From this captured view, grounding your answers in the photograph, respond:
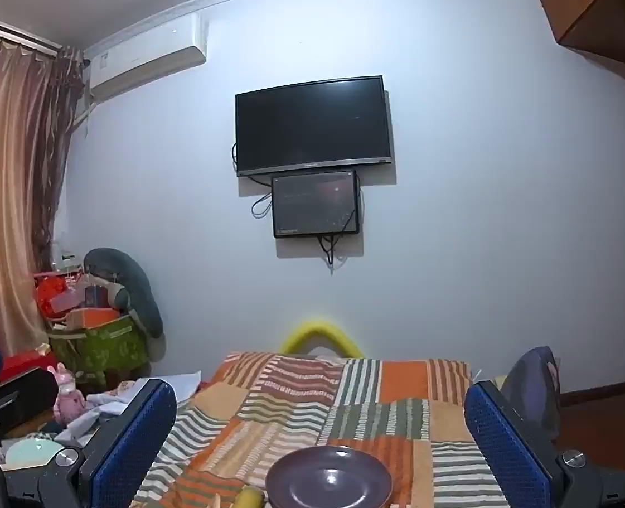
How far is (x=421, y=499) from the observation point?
39.2 cm

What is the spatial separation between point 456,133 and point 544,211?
1.881ft

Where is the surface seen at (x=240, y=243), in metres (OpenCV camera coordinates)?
(-0.360, -0.056, 1.696)

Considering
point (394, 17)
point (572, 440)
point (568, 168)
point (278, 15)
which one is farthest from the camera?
point (278, 15)

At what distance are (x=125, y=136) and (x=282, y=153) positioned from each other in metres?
1.075

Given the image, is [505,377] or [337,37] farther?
[337,37]

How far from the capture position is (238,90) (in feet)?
5.473

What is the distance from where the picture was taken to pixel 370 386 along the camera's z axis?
768mm

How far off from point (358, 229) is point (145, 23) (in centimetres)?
195.1

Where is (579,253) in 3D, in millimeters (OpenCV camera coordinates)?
(1349, -42, 1373)

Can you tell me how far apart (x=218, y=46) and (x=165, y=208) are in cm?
98.6

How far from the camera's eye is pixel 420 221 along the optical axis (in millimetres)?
1528

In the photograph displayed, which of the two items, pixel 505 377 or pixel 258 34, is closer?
pixel 505 377

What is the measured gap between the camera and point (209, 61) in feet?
5.561

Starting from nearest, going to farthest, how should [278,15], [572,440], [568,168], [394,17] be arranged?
1. [572,440]
2. [568,168]
3. [394,17]
4. [278,15]

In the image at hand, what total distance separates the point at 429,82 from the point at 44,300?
226.2 centimetres

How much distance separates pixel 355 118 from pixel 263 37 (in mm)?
754

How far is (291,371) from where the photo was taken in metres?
0.852

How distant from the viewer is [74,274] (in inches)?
70.35

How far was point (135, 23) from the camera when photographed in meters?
1.704

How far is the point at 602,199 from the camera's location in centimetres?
132.6

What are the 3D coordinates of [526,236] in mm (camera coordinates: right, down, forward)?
(1024, -107, 1431)
